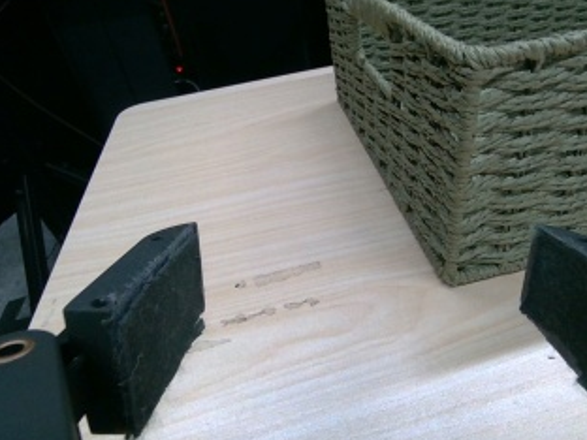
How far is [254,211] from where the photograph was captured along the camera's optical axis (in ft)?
0.958

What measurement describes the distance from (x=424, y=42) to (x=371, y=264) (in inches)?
4.76

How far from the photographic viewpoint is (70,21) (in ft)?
3.125

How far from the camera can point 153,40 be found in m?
0.997

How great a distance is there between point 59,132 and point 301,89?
81.9cm

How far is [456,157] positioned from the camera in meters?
0.169

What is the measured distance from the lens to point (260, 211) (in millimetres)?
291

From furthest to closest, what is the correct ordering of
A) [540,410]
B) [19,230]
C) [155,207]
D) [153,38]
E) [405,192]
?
[153,38], [19,230], [155,207], [405,192], [540,410]

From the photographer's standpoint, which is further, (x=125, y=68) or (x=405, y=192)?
(x=125, y=68)

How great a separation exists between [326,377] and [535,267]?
0.405 feet

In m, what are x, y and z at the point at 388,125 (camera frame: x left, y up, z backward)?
(-0.060, 0.059, -0.251)

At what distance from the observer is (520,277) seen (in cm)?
20.8

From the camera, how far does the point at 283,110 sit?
0.407 m

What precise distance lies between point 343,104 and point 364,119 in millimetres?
74

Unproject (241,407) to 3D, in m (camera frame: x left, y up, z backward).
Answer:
(0.023, -0.084, -0.185)

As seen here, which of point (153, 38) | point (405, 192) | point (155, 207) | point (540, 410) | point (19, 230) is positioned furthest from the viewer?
point (153, 38)

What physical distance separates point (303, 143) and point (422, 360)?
0.217 m

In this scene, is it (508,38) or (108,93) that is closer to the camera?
(508,38)

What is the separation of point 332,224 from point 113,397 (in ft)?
0.674

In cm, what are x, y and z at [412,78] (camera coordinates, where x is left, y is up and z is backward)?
(-5.9, 7.0, -19.5)

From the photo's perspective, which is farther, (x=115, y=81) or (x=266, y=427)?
(x=115, y=81)

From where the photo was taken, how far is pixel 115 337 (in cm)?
6.8

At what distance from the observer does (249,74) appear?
118.5 centimetres
